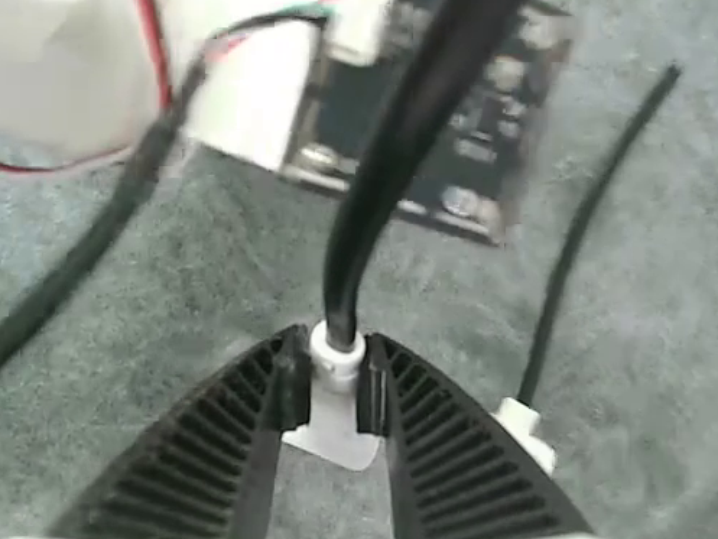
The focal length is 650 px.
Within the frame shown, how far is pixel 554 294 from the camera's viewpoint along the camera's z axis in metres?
0.22

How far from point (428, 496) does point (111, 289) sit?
0.508 ft

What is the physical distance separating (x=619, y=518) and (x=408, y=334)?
9.4 cm

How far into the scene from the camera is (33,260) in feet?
0.70

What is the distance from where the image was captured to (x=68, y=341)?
0.698 feet

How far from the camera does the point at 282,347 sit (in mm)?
126

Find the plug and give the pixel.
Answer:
(331, 438)

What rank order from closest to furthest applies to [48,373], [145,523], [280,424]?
[145,523], [280,424], [48,373]

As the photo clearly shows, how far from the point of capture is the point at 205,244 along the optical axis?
0.22 meters

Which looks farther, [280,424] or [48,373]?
[48,373]

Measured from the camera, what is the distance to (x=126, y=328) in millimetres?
214

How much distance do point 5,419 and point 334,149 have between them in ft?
0.54

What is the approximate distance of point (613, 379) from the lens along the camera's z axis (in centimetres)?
22.2

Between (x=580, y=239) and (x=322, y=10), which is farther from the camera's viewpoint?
(x=580, y=239)

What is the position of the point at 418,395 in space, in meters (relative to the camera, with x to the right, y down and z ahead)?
(0.010, 0.022, 0.115)

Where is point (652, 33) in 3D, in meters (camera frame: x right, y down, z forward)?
(0.105, -0.084, 0.228)

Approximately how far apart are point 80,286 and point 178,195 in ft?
0.14

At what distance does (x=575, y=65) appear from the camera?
8.88 inches
